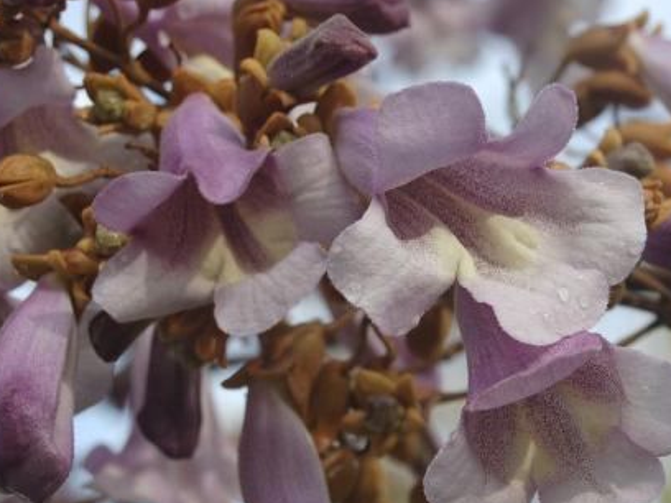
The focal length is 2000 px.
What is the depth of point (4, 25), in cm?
34.0
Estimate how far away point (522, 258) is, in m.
0.326
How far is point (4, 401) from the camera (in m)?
0.321
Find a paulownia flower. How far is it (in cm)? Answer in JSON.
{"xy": [481, 214], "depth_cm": 33.4}
